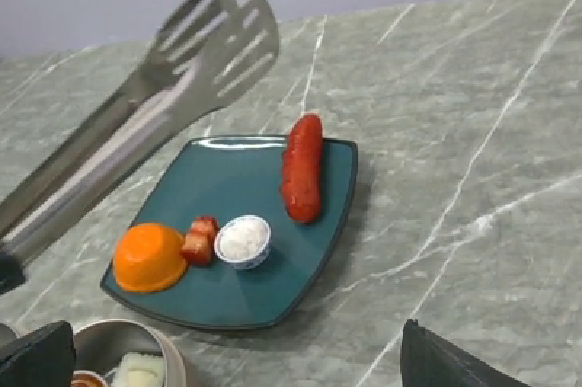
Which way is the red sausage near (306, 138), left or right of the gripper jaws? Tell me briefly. I'd say right.
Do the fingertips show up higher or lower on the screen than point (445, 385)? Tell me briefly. In the frame, the fingertips appear higher than point (445, 385).
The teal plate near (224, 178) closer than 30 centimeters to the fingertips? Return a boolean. false
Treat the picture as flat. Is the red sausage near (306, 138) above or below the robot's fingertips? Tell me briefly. In the picture, the red sausage near (306, 138) is above the robot's fingertips.
